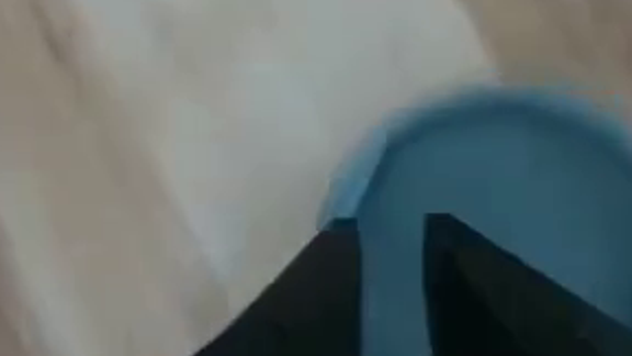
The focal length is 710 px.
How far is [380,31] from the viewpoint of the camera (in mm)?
175

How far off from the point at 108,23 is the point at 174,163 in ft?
0.13

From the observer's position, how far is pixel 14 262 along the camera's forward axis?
0.613 feet

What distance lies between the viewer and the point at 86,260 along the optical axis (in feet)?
0.61

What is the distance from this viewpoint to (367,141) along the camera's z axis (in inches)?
6.91

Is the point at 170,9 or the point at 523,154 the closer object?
the point at 523,154

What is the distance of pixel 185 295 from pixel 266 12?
7.4 centimetres

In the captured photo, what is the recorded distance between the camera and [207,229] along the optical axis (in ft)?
0.59

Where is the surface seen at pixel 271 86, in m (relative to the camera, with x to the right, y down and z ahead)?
(-0.011, -0.023, 0.179)

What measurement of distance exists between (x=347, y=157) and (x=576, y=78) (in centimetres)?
5.9

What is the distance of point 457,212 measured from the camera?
0.16 meters

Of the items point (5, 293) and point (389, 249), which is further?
point (5, 293)

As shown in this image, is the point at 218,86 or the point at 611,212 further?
the point at 218,86

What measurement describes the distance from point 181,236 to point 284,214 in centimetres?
2.7

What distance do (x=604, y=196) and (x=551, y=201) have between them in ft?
0.04

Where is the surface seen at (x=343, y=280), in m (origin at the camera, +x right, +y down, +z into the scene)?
(0.003, 0.012, 0.083)

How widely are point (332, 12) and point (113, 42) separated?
5.8 centimetres

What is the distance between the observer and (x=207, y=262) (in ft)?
0.59

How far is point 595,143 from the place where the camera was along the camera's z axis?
15.9 centimetres

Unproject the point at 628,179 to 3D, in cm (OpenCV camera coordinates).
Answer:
(7.0, 0.0, 15.9)

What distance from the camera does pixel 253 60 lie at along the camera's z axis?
7.05 inches
